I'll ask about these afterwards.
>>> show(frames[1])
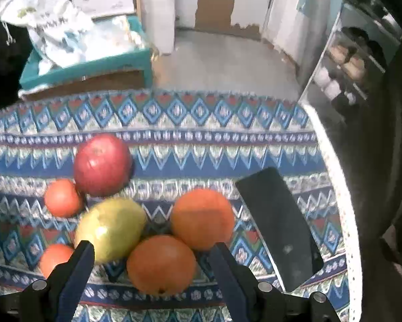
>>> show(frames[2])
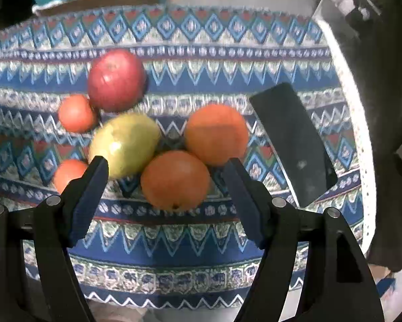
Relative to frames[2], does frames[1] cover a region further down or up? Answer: up
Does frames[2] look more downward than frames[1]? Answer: yes
